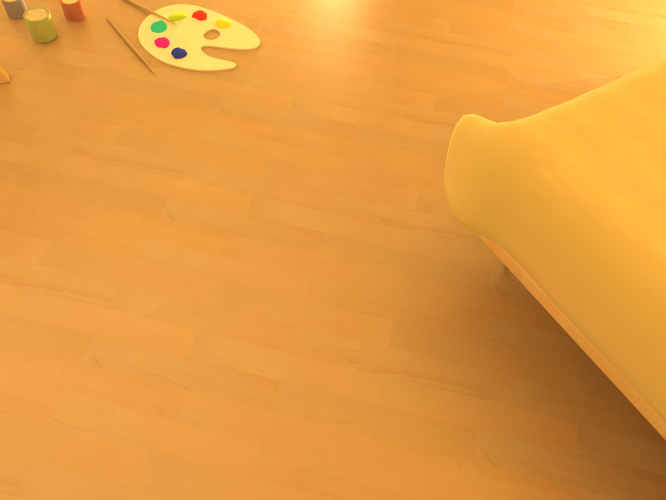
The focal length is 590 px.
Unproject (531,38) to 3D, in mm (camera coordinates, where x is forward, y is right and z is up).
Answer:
(1949, 652, 695)

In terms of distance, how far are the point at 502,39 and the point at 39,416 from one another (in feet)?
5.58

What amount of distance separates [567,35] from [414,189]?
914 mm

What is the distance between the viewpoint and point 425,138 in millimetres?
1640

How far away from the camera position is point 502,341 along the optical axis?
1.29m

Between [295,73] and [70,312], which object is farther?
[295,73]

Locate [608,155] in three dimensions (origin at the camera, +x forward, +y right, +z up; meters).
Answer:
(1.03, 0.48, 0.16)

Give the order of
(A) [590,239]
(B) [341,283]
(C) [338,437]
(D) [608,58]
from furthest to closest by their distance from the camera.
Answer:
1. (D) [608,58]
2. (B) [341,283]
3. (C) [338,437]
4. (A) [590,239]

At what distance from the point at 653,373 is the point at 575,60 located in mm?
1307

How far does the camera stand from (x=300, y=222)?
4.72 feet

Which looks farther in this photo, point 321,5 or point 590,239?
point 321,5

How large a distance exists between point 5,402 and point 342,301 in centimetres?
70

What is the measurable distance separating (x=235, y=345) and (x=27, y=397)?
406 mm

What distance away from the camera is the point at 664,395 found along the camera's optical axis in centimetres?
90

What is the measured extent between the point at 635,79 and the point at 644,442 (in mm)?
719

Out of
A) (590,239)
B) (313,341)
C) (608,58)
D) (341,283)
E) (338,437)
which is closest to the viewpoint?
(590,239)

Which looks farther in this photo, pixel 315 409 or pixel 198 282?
pixel 198 282

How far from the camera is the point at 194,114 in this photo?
1632mm

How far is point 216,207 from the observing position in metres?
1.45

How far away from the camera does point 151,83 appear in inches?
66.6

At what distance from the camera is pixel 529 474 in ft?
3.70

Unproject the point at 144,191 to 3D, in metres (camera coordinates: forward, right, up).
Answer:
(1.46, -0.47, 0.14)

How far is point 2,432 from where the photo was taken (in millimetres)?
1105
